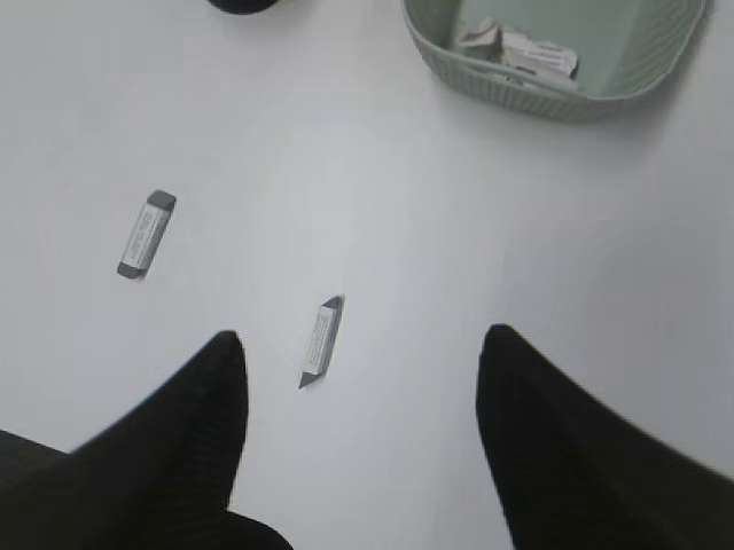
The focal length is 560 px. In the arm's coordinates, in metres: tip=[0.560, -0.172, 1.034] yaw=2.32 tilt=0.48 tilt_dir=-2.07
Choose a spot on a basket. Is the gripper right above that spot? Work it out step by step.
Basket: pixel (627, 42)
Spot straight below the gripper: (418, 300)
Offset right in the picture ≈ 0.133 m
Offset up in the picture ≈ 0.162 m
Picture right, in the arm's axes = (cos(yaw), sin(yaw)) = (cos(2.32), sin(2.32)) = (-0.681, 0.732)
Picture up, in the arm's axes = (-sin(yaw), cos(yaw)) = (-0.732, -0.681)
Move = offset right × picture right + offset up × picture up = 0.133 × (-0.681, 0.732) + 0.162 × (-0.732, -0.681) = (-0.209, -0.013) m
New position = tip + move = (0.560, -0.172) + (-0.209, -0.013) = (0.351, -0.185) m
Distance to move = √((-0.209)² + (-0.013)²) = 0.209 m
Lined up (within 0.02 m)? 0.209 ≥ 0.02, so no
